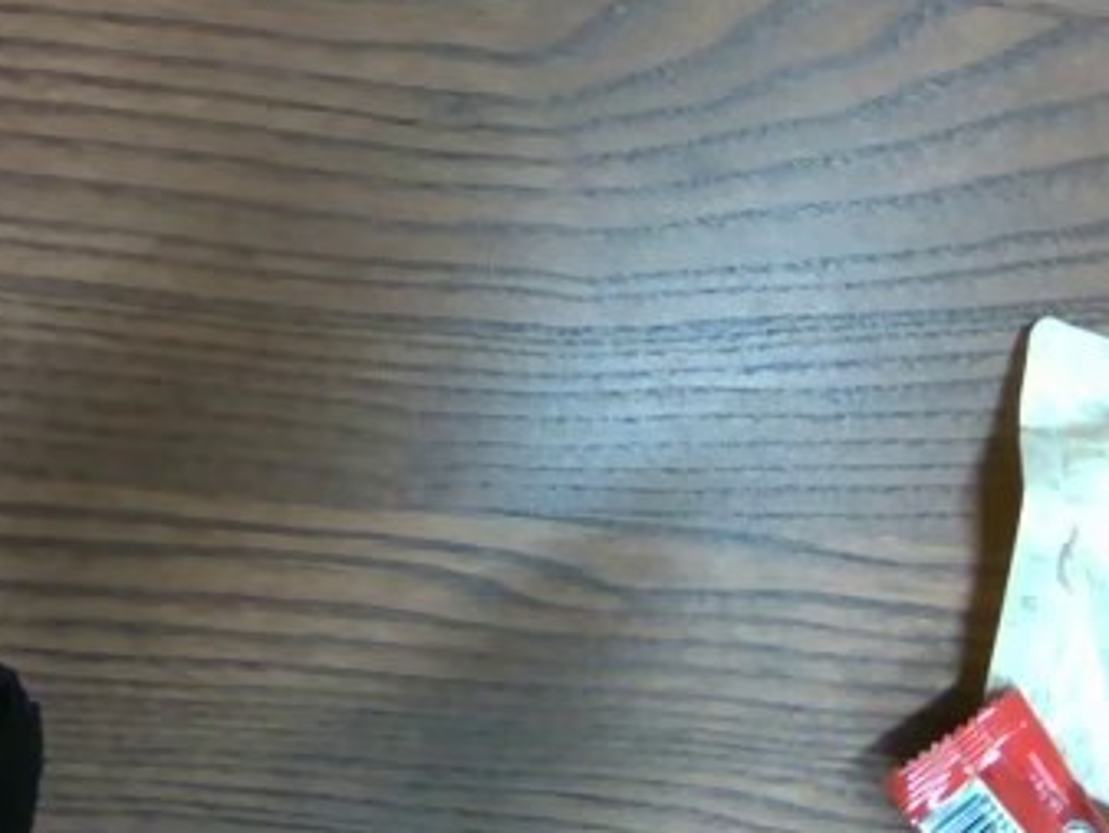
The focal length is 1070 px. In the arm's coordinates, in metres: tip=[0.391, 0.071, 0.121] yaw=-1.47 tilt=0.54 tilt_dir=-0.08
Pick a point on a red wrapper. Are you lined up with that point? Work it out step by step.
Red wrapper: at (988, 791)
Where the gripper would land: (516, 559)
Offset right in the image ≈ 0.094 m
Offset up in the image ≈ -0.045 m
Image right, in the arm's axes = (cos(yaw), sin(yaw)) = (cos(-1.47), sin(-1.47)) = (0.101, -0.995)
Image up, in the arm's axes = (-sin(yaw), cos(yaw)) = (0.995, 0.101)
Move = offset right × image right + offset up × image up = 0.094 × (0.101, -0.995) + (-0.045) × (0.995, 0.101) = (-0.035, -0.098) m
Target = tip + move = (0.391, 0.071) + (-0.035, -0.098) = (0.356, -0.027) m
Distance to move = √((-0.035)² + (-0.098)²) = 0.104 m
Lined up (within 0.02 m)? 0.104 ≥ 0.02, so no
